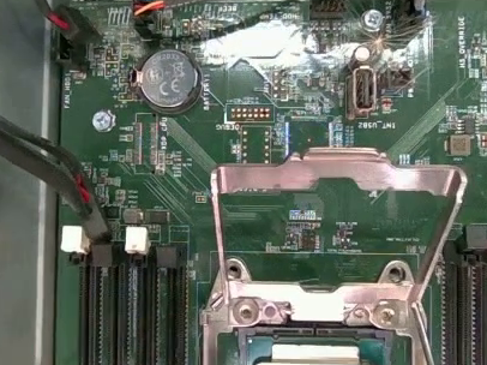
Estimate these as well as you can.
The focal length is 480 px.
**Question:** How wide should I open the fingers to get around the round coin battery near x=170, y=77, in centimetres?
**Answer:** roughly 2.1 cm

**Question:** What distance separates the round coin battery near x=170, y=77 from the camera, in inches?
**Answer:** roughly 6.4 in

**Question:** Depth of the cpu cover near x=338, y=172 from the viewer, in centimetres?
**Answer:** roughly 11.2 cm

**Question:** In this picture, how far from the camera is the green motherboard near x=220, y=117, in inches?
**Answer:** roughly 6.6 in

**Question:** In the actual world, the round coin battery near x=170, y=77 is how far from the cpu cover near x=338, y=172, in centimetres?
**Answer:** roughly 7.6 cm

